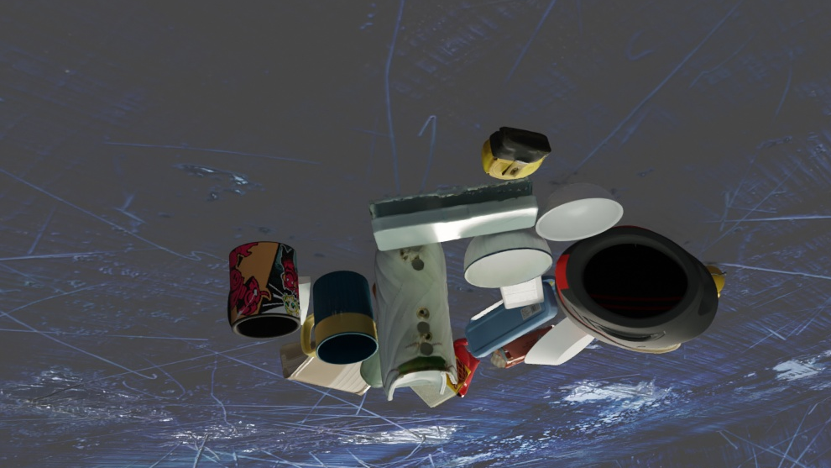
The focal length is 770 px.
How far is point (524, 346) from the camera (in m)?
1.339
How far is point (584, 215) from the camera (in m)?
0.942
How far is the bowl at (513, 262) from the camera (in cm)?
101.5
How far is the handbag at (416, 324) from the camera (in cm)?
99.0
